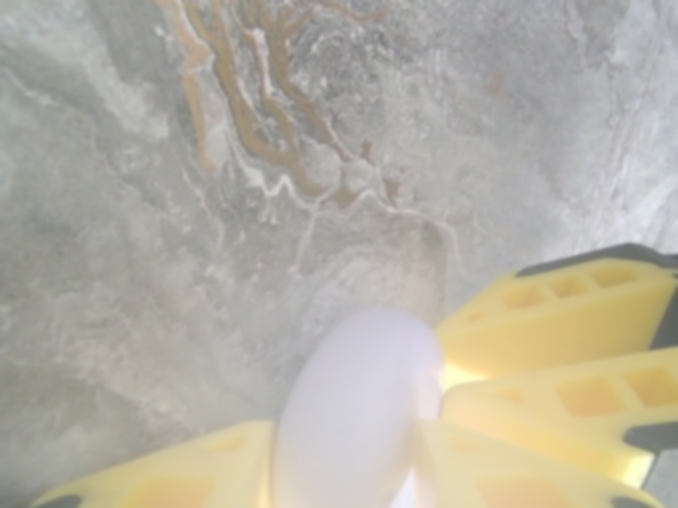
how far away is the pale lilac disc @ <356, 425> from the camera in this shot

0.080 m

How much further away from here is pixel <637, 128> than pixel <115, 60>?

0.200 m

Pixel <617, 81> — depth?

0.219 m

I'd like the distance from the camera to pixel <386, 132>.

0.108 m

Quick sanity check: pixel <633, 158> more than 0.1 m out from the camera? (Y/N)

Y

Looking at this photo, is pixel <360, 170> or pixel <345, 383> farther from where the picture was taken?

pixel <360, 170>

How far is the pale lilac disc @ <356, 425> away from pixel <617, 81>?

0.209 m

